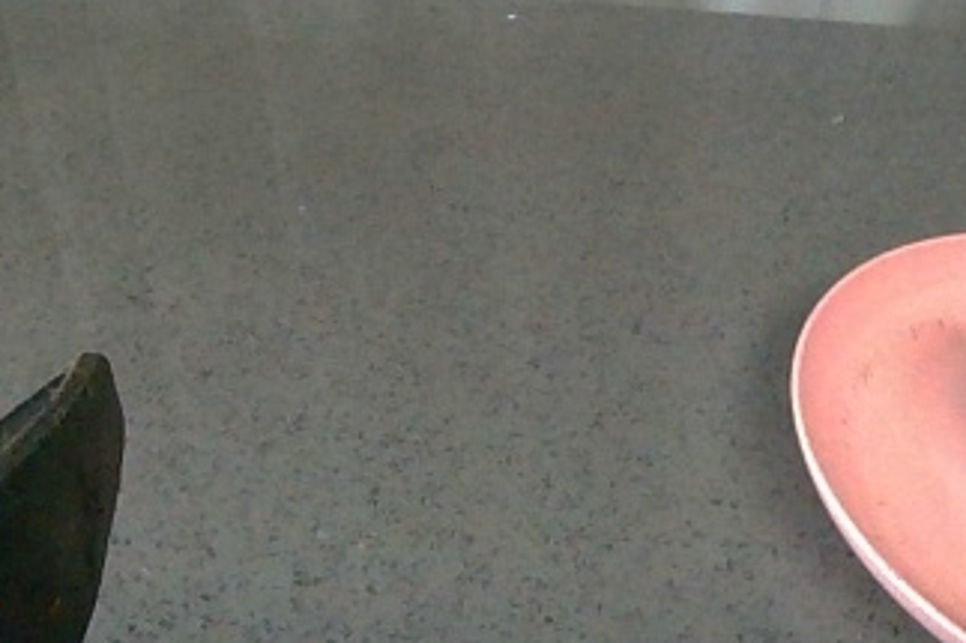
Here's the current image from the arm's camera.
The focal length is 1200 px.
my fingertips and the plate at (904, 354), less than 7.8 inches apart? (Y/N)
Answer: N.
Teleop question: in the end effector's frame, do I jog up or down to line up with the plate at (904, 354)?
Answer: Down.
